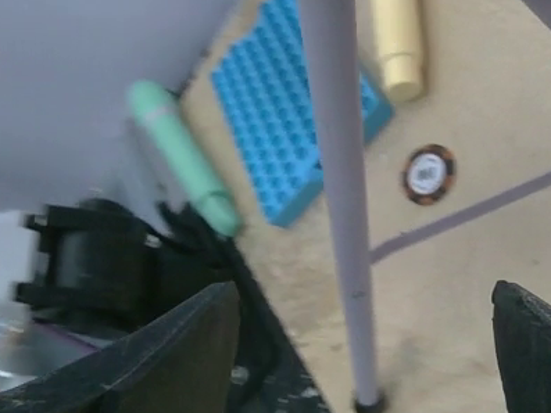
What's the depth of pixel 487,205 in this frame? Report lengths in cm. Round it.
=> The depth is 34 centimetres.
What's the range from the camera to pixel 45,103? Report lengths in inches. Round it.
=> 26 inches from the camera.
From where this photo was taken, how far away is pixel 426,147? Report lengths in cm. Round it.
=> It's 38 centimetres away.
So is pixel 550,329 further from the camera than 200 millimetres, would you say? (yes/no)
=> no
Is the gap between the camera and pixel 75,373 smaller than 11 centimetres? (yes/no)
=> yes
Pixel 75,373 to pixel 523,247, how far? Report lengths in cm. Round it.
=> It comes to 28 centimetres.
